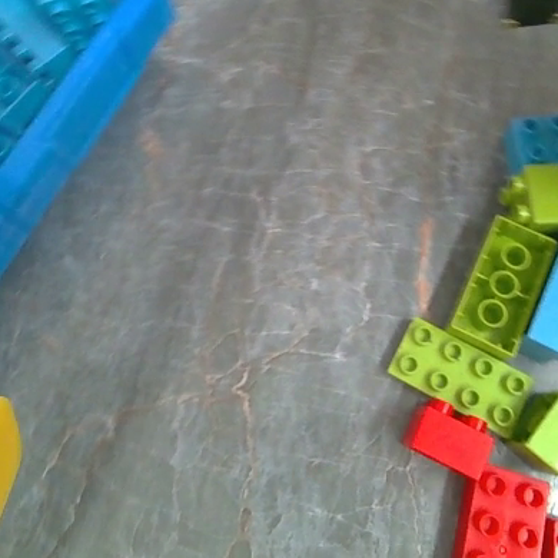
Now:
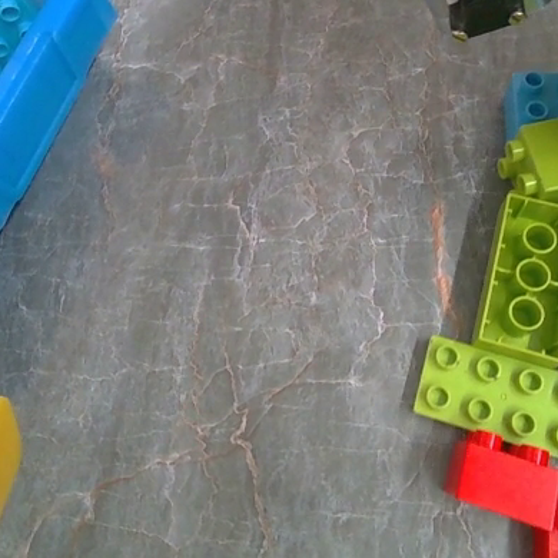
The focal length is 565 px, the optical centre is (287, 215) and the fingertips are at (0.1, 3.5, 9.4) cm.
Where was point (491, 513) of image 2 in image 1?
[433, 469]
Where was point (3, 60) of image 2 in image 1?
[76, 45]
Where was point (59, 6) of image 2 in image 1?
[132, 7]
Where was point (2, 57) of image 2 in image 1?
[73, 41]
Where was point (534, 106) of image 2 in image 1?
[537, 149]
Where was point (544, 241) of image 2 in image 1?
[518, 259]
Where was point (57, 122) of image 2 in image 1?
[116, 105]
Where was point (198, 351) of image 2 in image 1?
[213, 314]
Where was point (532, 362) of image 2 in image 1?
[489, 353]
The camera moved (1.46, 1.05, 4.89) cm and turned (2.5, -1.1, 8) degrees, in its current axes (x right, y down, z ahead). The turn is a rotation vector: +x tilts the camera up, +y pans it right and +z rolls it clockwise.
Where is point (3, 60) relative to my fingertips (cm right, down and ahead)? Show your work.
In image 1: (76, 45)
Lens distortion: small
Without the rotation = (76, 45) rotated by (-2.5, 1.1, -8) degrees = (71, 102)
Parallax in x = 71 - 3 = 68 px
Pixels from centre = 71 - 287 = -216 px
Depth = (focal length × move right - pixels from centre × move ahead) / parallax = (565 × 1.46 - (-216) × 4.89) / 68 = (824.9 - (-1056.24)) / 68 = 1881.14 / 68 = 27.7 cm
Right of the camera ≈ -14.1 cm
Down from the camera ≈ -7.7 cm
From the fingertips = (right, down, depth) - fingertips = (-14.1, -7.7, 27.7) - (0.1, 3.5, 9.4) = (-14.2, -11.2, 18.3) cm
Between the fingers? no
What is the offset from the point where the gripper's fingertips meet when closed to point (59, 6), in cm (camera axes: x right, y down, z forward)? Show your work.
In image 1: (132, 7)
Lens distortion: small
Without the rotation = (132, 7) rotated by (-2.5, 1.1, -8) degrees = (121, 58)
Parallax in x = 121 - 59 = 62 px
Pixels from centre = 121 - 287 = -166 px
Depth = (focal length × move right - pixels from centre × move ahead) / parallax = (565 × 1.46 - (-166) × 4.89) / 62 = (824.9 - (-811.74)) / 62 = 1636.64 / 62 = 26.4 cm
Right of the camera = (x - centre x) × depth / focal length = (59 - 287) × 26.4 / 565 = -10.7 cm
Down from the camera = (y - centre y) × depth / focal length = (6 - 215) × 26.4 / 565 = -9.8 cm
From the fingertips = (right, down, depth) - fingertips = (-10.7, -9.8, 26.4) - (0.1, 3.5, 9.4) = (-10.8, -13.3, 17.0) cm
Between the fingers? no
